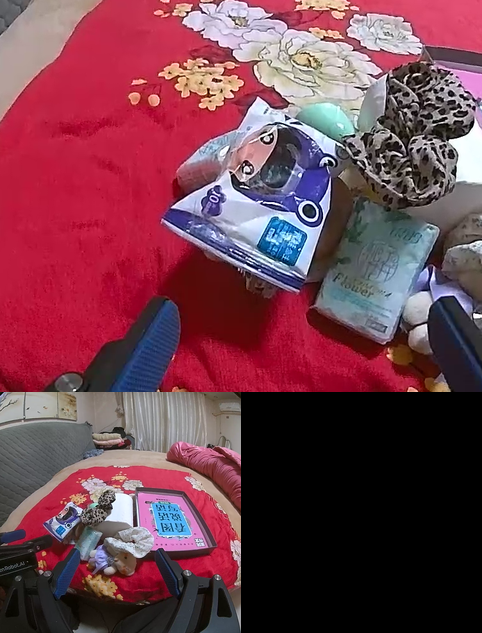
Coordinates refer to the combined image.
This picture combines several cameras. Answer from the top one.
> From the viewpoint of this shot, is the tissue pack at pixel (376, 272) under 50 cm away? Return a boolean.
True
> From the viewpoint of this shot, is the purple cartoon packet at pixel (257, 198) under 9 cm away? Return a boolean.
False
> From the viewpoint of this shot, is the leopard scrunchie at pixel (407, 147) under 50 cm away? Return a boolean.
True
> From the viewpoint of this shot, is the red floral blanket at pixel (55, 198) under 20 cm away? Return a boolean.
False
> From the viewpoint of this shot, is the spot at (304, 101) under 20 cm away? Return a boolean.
False
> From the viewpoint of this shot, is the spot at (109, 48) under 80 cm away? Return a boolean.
True
